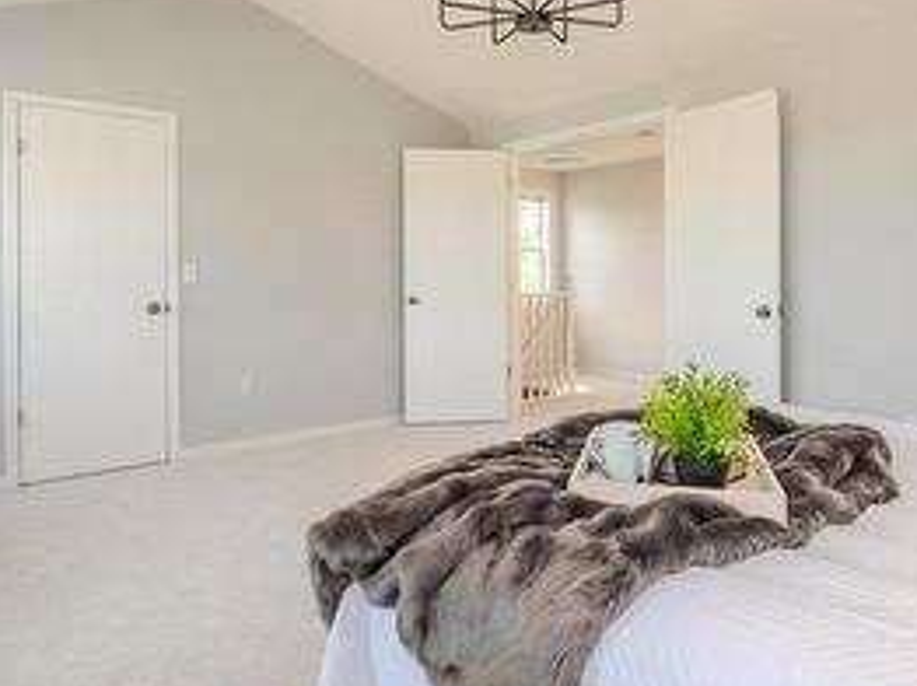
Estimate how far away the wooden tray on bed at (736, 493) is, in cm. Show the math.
Edges: (570, 470), (786, 495)
Actual size ≈ 37.8 cm
Apparent size = √((786 − 570)² + (495 − 470)²) = 217 px
Focal length ≈ 740 px
Depth = focal length × actual size / apparent size = 740 × 37.8 / 217 = 128.9 cm
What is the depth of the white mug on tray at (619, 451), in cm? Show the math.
Edges: (588, 449), (658, 449)
Actual size ≈ 12.9 cm
Apparent size = 658 − 588 = 70 px
Depth = focal length × actual size / apparent size = 740 × 12.9 / 70 = 136.4 cm
